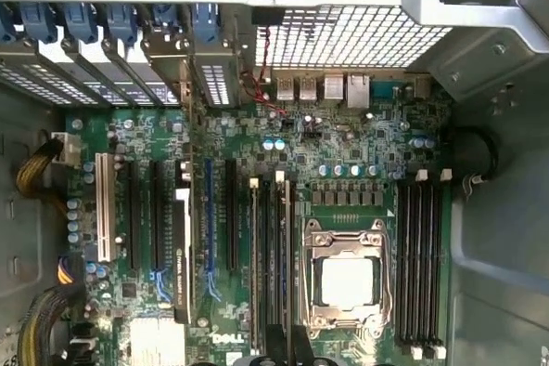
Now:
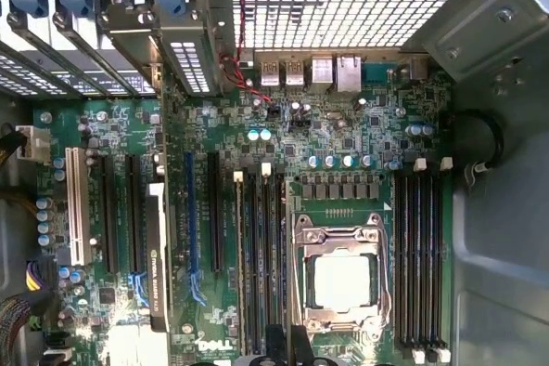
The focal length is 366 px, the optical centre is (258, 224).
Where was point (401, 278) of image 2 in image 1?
[402, 279]
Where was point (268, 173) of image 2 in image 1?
[281, 180]
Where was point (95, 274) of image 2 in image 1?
[118, 270]
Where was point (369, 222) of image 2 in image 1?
[373, 227]
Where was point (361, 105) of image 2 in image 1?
[368, 119]
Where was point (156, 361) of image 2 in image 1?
[173, 352]
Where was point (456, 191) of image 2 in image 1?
[455, 201]
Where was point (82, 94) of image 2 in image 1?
[111, 103]
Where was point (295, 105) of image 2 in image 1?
[307, 118]
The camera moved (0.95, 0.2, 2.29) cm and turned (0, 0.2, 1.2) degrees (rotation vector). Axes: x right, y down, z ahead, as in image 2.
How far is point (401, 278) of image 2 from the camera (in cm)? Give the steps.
In image 1: (402, 279)
Lens distortion: small
Corrected for the turn = (402, 279) rotated by (0, -0.2, -1.2) degrees = (402, 276)
Shift in y = 276 - 278 = -2 px, too small to triangulate
Depth ≈ 28.8 cm
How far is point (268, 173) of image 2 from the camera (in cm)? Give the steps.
In image 1: (281, 180)
Lens distortion: small
Corrected for the turn = (281, 180) rotated by (0, -0.2, -1.2) degrees = (279, 180)
Shift in x = 279 - 268 = 11 px
Pixels from centre = 279 - 258 = 21 px
Depth = (focal length × move right - pixels from centre × move ahead) / shift = (366 × 0.95 - 21 × 2.29) / 11 = (347.7 - 48.09) / 11 = 299.61 / 11 = 27.2 cm
